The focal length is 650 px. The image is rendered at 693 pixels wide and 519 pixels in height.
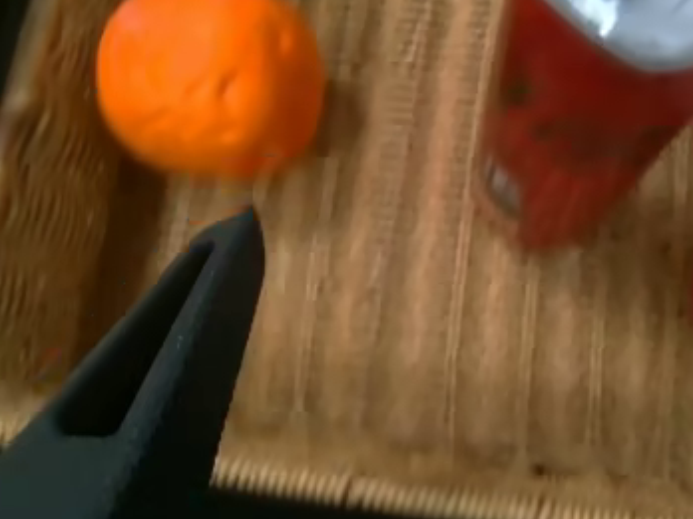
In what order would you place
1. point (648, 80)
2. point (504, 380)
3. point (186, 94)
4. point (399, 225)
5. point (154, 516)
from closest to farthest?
1. point (154, 516)
2. point (648, 80)
3. point (186, 94)
4. point (504, 380)
5. point (399, 225)

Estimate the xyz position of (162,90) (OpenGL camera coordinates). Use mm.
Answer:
(-58, 55, -220)

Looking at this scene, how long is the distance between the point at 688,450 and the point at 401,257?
0.136 m

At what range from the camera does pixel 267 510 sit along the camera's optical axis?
0.831 feet

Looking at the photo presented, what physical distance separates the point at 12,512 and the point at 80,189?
0.681 feet

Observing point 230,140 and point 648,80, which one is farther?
point 230,140

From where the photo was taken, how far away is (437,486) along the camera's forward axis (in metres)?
0.186

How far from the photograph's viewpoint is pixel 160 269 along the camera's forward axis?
27.9 cm

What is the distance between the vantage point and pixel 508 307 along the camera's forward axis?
0.254 meters

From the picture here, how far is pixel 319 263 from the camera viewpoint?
27.0 cm

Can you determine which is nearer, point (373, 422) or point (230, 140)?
point (230, 140)

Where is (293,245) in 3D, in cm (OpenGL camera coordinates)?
(-2.1, 0.6, -27.3)

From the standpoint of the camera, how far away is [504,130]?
0.173 m

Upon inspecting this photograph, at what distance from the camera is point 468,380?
25.1 cm

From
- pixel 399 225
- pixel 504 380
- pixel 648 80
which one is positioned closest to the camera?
pixel 648 80

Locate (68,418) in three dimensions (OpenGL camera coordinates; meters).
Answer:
(-0.034, -0.020, -0.086)

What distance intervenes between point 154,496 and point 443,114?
22.4 centimetres

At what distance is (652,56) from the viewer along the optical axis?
0.364ft

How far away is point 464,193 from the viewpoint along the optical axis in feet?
0.877

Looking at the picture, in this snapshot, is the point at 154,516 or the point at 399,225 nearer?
the point at 154,516

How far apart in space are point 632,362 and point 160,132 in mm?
193

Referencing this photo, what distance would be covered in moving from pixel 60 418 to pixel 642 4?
115mm
